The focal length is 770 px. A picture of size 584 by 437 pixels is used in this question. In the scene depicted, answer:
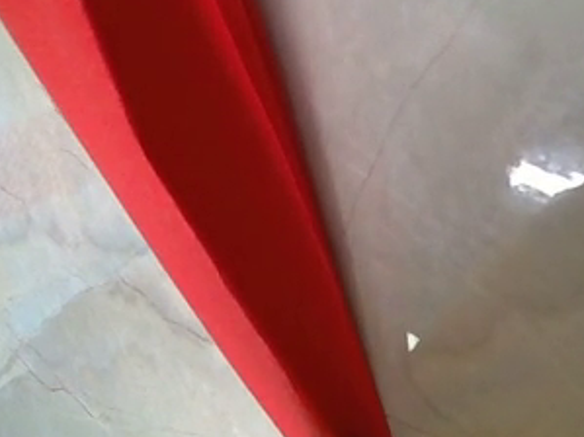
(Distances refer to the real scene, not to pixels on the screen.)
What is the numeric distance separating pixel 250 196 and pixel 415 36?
2.7 cm

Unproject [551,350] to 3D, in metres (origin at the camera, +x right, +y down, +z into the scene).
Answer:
(0.022, 0.011, 0.063)

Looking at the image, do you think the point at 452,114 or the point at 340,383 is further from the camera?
the point at 340,383

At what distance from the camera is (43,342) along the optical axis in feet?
0.556

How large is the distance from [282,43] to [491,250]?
0.090 feet

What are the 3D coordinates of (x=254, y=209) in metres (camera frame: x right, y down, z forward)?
(-0.004, -0.001, 0.080)

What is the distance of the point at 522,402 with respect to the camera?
0.224 ft

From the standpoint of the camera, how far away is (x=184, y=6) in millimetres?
75

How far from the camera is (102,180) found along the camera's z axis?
0.373 feet

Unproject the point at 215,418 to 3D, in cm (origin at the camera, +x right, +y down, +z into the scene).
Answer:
(-1.2, 3.1, 11.9)

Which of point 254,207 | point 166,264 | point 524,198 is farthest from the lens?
point 166,264

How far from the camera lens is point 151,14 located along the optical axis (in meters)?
0.076

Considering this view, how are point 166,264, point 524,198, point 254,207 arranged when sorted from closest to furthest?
1. point 524,198
2. point 254,207
3. point 166,264

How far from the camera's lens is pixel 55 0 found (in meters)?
0.083

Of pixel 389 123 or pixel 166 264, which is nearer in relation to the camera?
pixel 389 123

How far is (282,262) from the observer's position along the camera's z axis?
8.2 cm

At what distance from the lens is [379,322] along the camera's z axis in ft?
0.259

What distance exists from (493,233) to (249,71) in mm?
28

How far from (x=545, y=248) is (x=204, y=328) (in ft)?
0.200

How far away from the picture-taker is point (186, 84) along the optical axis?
77 millimetres

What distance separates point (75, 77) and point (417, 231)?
0.154 ft
